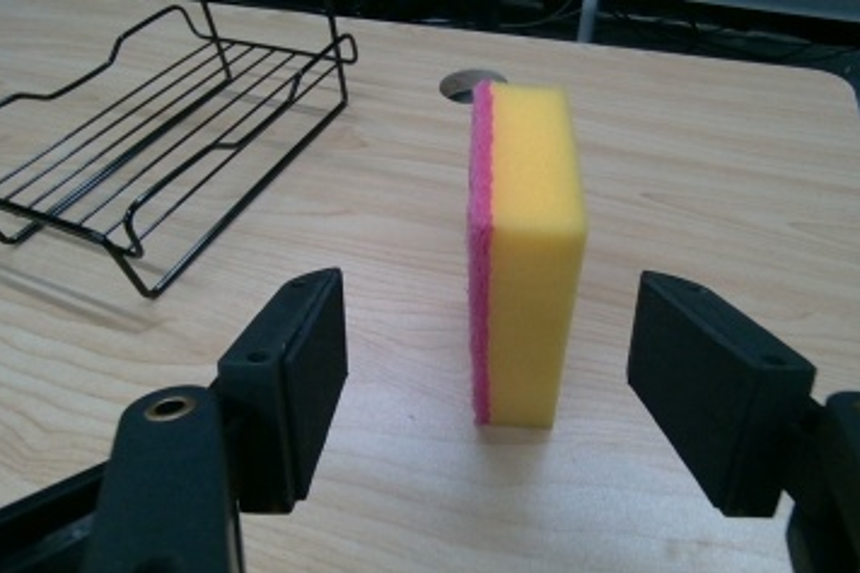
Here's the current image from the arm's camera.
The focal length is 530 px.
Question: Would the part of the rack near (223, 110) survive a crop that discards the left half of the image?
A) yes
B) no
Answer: B) no

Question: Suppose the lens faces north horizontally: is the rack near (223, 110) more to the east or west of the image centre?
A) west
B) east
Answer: A) west

